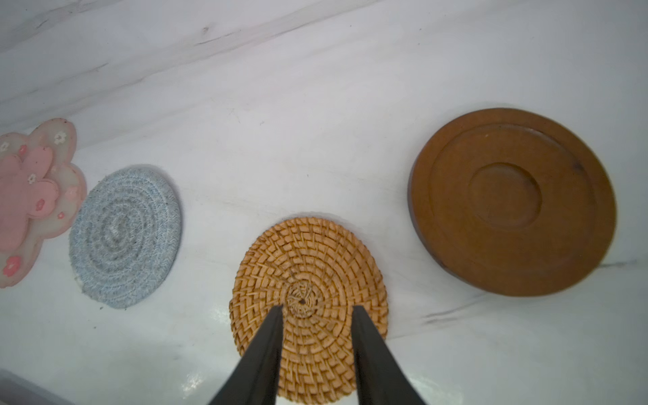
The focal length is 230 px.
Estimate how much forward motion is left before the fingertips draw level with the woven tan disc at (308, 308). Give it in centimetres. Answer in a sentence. The forward offset of the woven tan disc at (308, 308) from the gripper's fingertips along the tool axis is 3.9cm.
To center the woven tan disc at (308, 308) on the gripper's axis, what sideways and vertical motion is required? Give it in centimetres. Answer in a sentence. The alignment correction needed for the woven tan disc at (308, 308) in the gripper's own frame is 0.6cm to the left and 4.1cm down.
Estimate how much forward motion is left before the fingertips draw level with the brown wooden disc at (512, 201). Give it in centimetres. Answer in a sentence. The forward offset of the brown wooden disc at (512, 201) from the gripper's fingertips along the tool axis is 6.4cm.
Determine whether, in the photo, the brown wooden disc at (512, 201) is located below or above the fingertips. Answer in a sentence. In the photo, the brown wooden disc at (512, 201) is above the fingertips.
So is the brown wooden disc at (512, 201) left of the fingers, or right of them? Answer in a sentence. For alignment with the brown wooden disc at (512, 201), the direction of travel is right.
